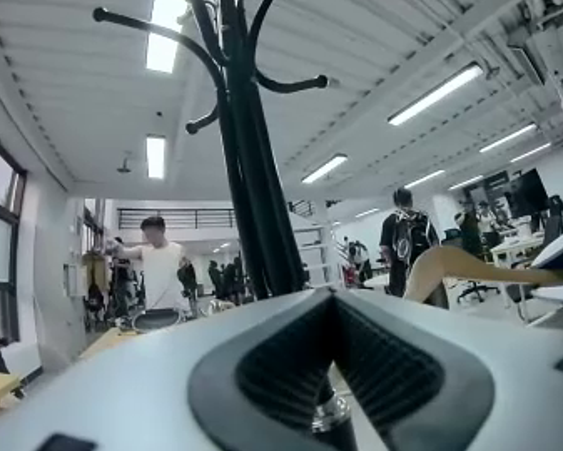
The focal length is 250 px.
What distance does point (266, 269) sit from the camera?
0.25m

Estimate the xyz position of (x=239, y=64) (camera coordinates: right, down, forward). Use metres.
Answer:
(-0.060, -0.199, 0.279)

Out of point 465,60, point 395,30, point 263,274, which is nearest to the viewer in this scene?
point 263,274

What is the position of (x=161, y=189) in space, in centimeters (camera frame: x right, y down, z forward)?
(-203.3, -54.5, 415.7)

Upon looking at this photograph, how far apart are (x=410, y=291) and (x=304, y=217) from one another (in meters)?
4.35

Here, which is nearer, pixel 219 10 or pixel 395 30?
pixel 219 10

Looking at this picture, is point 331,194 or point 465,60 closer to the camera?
point 465,60

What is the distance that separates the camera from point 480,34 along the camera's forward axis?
60.82 inches

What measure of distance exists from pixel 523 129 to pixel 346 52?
12.750ft

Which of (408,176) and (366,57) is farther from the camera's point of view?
(408,176)

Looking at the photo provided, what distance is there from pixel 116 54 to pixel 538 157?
6729 mm

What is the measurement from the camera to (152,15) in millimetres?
1072

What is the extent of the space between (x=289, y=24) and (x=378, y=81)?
130.3 cm

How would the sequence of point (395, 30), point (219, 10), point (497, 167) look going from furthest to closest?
point (497, 167)
point (395, 30)
point (219, 10)

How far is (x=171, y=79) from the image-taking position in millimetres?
2034

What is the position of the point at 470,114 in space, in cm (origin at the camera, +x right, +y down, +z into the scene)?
(296.6, -168.6, 301.4)

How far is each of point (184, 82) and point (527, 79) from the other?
14.644ft

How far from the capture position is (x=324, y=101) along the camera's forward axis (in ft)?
8.76

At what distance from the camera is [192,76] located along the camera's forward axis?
1.84 meters

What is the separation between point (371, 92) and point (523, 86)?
8.096ft

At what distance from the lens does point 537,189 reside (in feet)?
9.41

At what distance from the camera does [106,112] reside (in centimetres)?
234.2

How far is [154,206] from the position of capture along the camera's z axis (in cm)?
445.3
